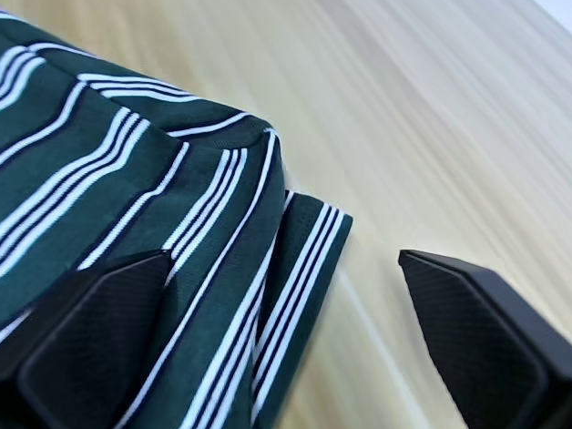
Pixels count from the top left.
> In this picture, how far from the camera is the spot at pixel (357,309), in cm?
Somewhere near 10.5 cm.
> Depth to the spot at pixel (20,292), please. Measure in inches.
3.0 in from the camera.
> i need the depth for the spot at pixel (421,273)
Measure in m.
0.086 m.
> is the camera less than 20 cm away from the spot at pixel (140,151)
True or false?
True
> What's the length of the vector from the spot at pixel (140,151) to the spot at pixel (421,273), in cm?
~11.1 cm
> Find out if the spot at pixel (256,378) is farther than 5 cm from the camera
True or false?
True
